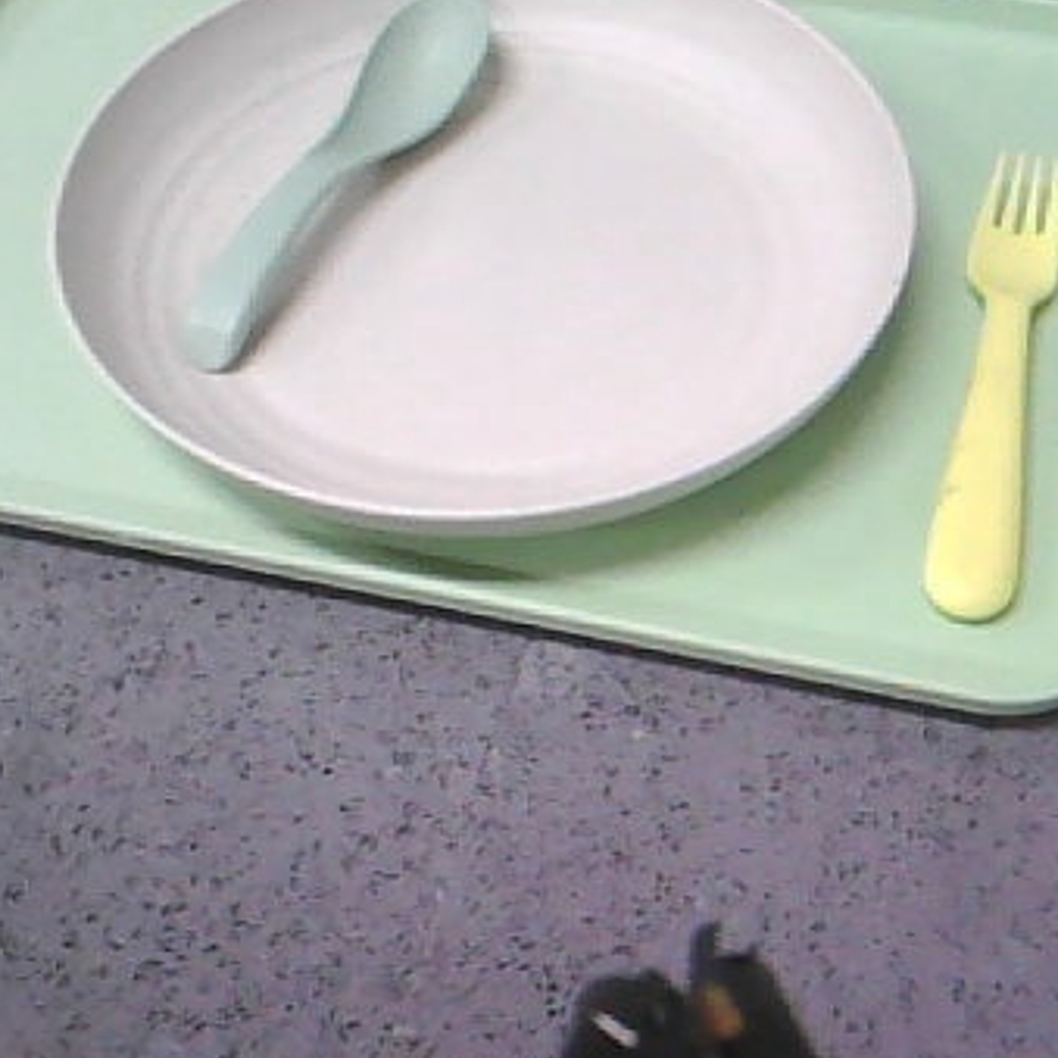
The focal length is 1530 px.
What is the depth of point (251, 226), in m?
0.406
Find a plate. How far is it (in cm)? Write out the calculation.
Position in the image: (578, 307)
Opposite edges: (54, 244), (909, 244)
Span in pixels = 909 - 54 = 855 px
Actual span ≈ 21.7 cm
Depth = focal length * actual span / span in pixels = 1530 * 21.7 / 855 = 38.8 cm
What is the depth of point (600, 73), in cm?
46.6
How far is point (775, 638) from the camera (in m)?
0.359
